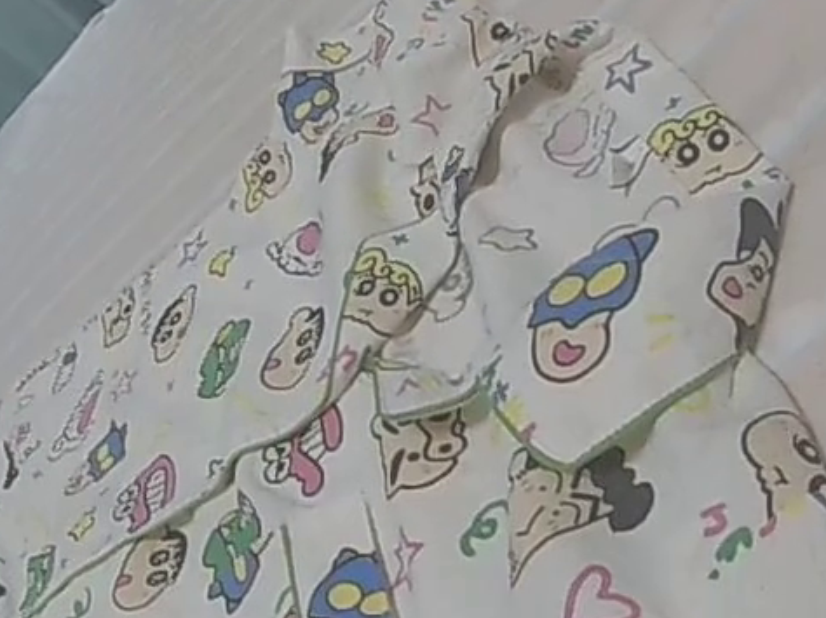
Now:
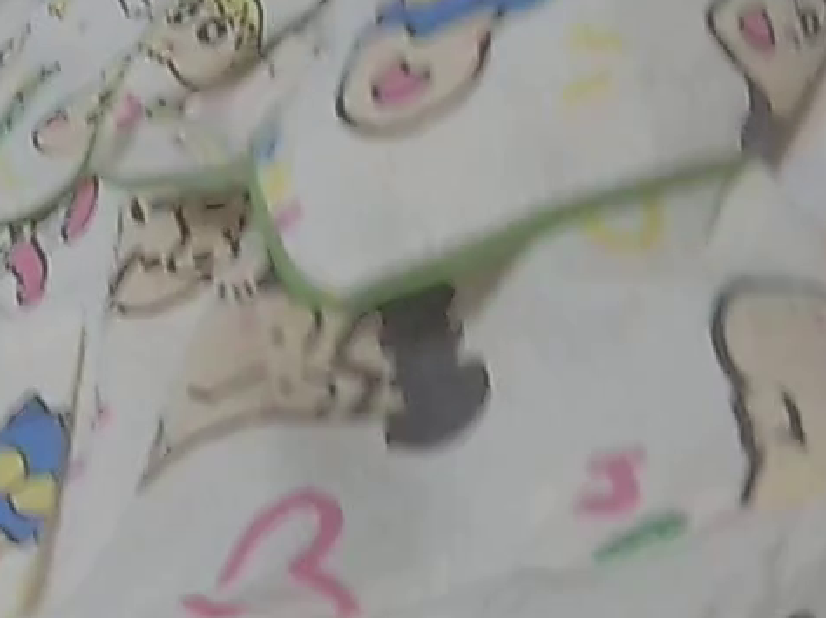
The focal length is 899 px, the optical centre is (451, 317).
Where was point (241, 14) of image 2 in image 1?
[404, 281]
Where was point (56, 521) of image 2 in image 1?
[397, 614]
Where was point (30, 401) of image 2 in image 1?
[344, 552]
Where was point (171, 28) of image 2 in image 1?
[360, 298]
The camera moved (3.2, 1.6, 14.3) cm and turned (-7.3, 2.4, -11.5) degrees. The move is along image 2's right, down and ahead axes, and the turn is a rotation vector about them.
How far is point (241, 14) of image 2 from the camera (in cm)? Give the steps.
In image 1: (404, 281)
Lens distortion: too large to triangulate
Depth by eye ~ 24.8 cm
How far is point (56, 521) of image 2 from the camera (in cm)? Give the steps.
In image 1: (397, 614)
Lens distortion: too large to triangulate
Depth by eye ~ 16.5 cm
